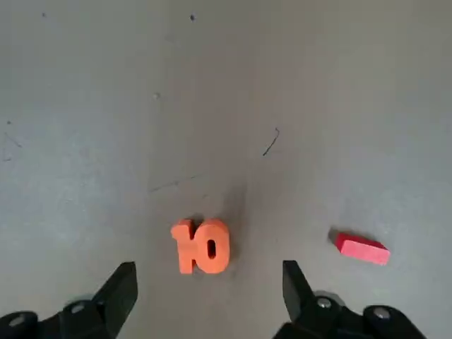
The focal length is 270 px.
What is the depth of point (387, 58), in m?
0.172
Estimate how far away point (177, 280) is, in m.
0.209
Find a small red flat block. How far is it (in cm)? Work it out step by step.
Pixel: (362, 249)
Opposite edges: (359, 259), (365, 238)
Size in the image = √((365 − 359)² + (259 − 238)²) = 22 px
True size ≈ 1.6 cm
Depth = focal length × true size / size in the image = 270 × 1.6 / 22 = 19.6 cm
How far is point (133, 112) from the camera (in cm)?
19.2
